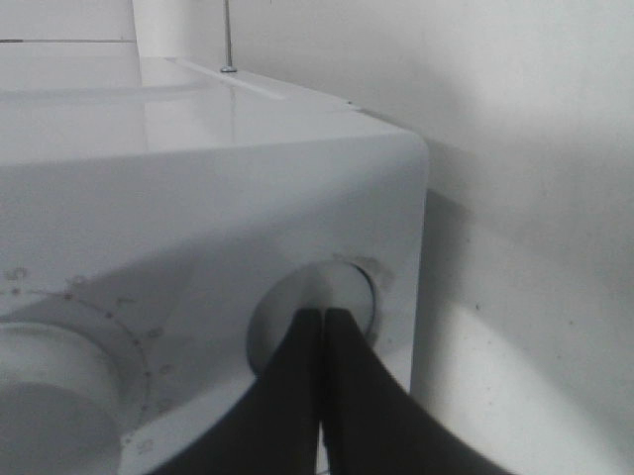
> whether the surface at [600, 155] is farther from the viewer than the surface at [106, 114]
no
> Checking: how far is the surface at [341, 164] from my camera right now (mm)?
108 mm
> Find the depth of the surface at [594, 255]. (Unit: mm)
98 mm
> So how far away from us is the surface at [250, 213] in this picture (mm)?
102 mm
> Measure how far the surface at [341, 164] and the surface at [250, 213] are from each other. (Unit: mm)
23 mm
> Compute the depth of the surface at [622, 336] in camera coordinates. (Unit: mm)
94 mm
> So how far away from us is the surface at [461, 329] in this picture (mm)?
141 mm
